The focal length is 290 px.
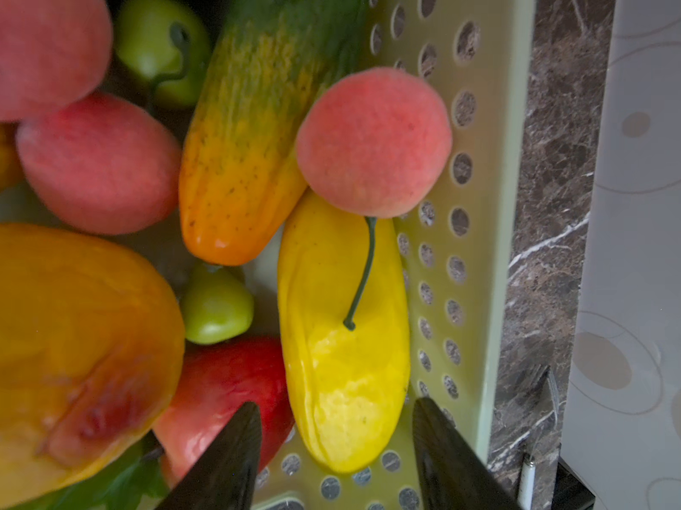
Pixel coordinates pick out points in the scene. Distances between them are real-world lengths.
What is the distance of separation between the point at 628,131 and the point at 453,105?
273 millimetres

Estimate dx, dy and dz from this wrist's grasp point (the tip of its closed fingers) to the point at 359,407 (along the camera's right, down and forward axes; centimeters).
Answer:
(0.9, 0.5, 1.6)

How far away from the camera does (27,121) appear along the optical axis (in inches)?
2.84

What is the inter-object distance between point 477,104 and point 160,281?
10.6 centimetres

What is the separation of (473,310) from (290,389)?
7.6 cm

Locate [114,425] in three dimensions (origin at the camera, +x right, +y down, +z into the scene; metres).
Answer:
(-0.057, 0.040, 0.071)

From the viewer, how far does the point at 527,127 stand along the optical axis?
17.3 centimetres

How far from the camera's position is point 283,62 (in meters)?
0.080

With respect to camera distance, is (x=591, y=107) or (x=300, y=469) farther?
(x=591, y=107)

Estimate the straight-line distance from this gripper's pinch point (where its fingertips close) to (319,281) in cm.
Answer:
4.2

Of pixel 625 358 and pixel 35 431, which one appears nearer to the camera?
pixel 35 431

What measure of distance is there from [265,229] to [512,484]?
0.357 m

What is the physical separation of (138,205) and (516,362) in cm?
27.0

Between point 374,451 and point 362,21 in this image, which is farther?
point 374,451

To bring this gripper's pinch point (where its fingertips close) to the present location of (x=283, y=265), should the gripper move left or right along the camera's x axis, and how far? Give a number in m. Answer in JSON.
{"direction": "left", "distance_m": 0.020}

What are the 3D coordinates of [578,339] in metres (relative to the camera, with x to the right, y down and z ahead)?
(0.268, 0.089, 0.324)

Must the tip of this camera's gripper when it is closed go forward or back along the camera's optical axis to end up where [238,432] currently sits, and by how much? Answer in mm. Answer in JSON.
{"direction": "back", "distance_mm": 18}

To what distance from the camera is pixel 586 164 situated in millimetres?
199

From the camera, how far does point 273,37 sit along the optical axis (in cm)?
7.7

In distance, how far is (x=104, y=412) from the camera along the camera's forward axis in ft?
0.226

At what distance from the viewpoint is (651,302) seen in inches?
10.12

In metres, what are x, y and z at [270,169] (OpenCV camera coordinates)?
(-0.022, -0.024, 0.087)

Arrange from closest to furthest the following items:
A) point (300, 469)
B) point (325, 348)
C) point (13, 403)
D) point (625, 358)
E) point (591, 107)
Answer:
point (13, 403)
point (325, 348)
point (300, 469)
point (591, 107)
point (625, 358)

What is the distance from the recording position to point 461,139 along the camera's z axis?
8.0cm

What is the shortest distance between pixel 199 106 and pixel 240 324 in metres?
0.077

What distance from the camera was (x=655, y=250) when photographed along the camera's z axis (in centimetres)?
24.7

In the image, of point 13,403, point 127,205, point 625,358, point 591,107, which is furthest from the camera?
point 625,358
